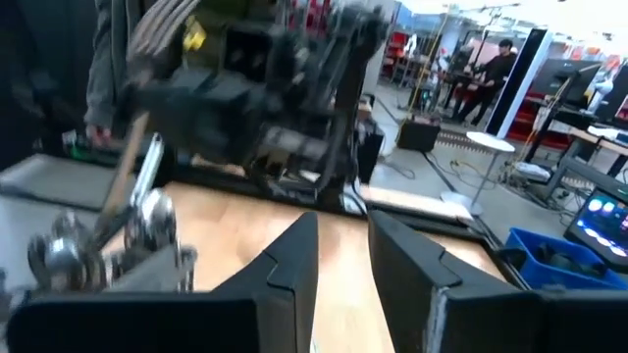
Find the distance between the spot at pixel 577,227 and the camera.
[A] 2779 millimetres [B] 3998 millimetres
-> [A]
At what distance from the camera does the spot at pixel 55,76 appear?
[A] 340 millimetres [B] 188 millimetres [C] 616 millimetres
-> [C]
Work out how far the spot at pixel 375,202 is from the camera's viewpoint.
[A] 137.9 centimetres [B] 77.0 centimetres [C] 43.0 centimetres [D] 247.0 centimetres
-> [B]
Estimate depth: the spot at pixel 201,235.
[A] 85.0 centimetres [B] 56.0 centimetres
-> [B]
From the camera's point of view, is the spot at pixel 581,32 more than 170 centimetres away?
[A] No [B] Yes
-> [B]
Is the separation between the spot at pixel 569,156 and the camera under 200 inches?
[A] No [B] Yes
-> [B]
